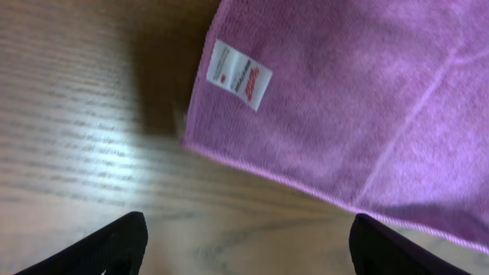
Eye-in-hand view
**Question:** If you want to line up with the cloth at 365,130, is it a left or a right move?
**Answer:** Right, judging by the image.

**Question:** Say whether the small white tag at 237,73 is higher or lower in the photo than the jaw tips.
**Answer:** The small white tag at 237,73 is higher in the photo.

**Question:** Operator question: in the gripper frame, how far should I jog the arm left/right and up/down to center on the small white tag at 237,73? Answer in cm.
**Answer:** It's 0.4 cm left and 4.5 cm up in the gripper's frame.

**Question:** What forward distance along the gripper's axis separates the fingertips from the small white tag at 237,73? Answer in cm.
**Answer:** About 6.3 cm, forward only.

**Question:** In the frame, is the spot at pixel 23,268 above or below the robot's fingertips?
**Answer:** In the frame, the spot at pixel 23,268 is below the robot's fingertips.

